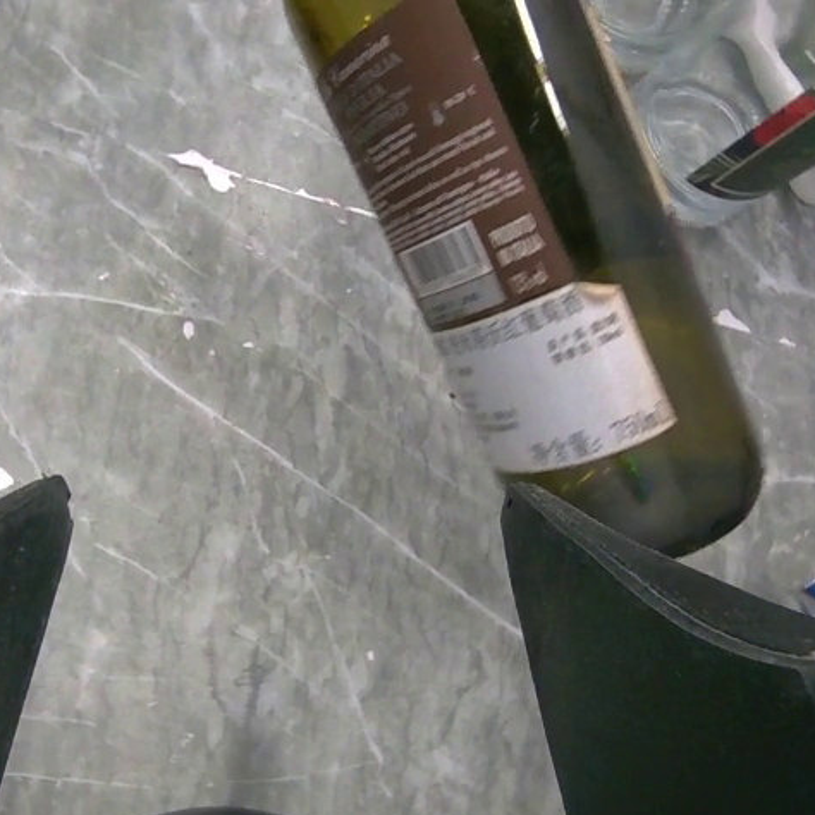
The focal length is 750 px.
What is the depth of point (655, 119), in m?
0.424
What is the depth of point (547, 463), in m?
0.199
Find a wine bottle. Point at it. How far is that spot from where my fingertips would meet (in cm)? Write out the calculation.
Where the fingertips would meet: pixel (280, 503), depth ≈ 14.9 cm
Wine bottle: pixel (485, 121), depth ≈ 18.0 cm
Ahead = object depth − fingertip depth = 18.0 − 14.9 = 3.1 cm
Right of the fingertips ≈ 4.9 cm
Down from the fingertips ≈ -8.8 cm
Straight-line distance = √(ahead² + right² + down²) = √(3.1² + 4.9² + (-8.8)²) = 10.5 cm
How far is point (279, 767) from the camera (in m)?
0.323
